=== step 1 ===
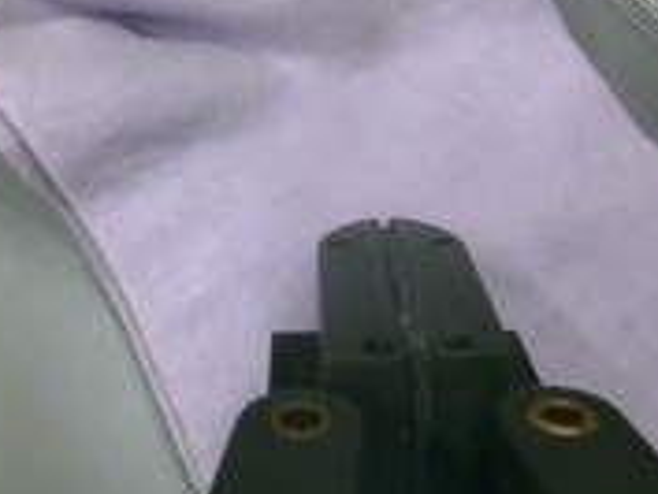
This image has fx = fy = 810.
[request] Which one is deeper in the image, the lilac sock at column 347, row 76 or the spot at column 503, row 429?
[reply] The lilac sock at column 347, row 76
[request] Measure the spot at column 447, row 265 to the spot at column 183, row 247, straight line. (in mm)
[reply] About 37 millimeters
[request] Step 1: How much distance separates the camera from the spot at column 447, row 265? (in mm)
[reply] About 85 millimeters
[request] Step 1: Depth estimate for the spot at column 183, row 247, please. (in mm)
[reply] About 104 millimeters
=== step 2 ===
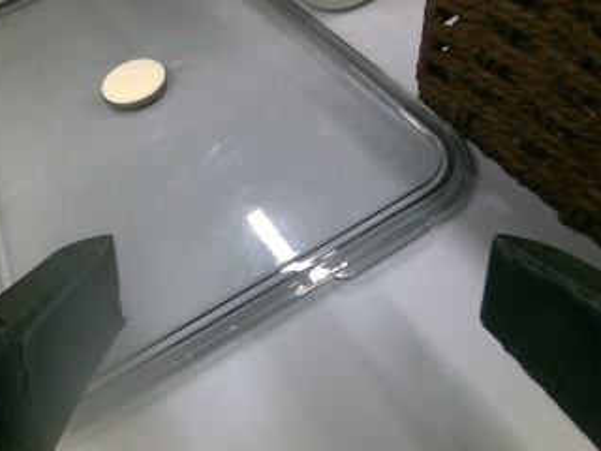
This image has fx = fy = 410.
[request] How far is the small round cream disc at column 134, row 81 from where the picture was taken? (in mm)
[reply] About 207 millimeters
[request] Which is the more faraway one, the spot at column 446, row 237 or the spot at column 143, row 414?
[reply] The spot at column 446, row 237
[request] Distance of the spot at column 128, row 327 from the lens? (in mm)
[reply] About 142 millimeters
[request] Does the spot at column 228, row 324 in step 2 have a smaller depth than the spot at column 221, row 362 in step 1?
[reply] No
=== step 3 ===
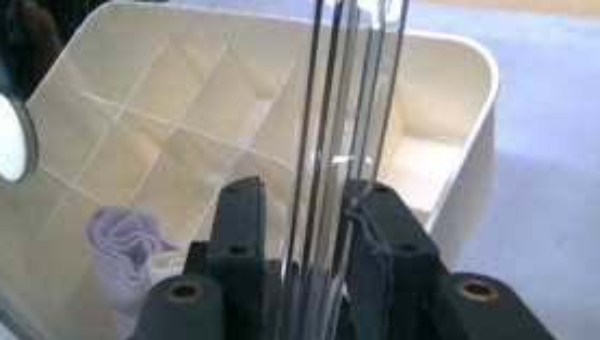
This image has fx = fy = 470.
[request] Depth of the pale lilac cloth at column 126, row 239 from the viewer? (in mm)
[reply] About 223 millimeters
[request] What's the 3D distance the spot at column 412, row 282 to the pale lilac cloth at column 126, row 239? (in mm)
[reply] About 179 millimeters
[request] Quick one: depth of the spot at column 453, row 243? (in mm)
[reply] About 211 millimeters
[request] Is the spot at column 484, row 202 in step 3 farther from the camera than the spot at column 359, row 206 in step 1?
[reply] Yes
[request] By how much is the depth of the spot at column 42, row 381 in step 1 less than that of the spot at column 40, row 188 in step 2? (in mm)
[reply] 64 millimeters
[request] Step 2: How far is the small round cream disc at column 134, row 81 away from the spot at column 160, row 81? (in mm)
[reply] About 15 millimeters
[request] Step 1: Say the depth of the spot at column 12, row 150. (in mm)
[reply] About 104 millimeters
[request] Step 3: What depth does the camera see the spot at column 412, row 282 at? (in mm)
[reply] About 76 millimeters
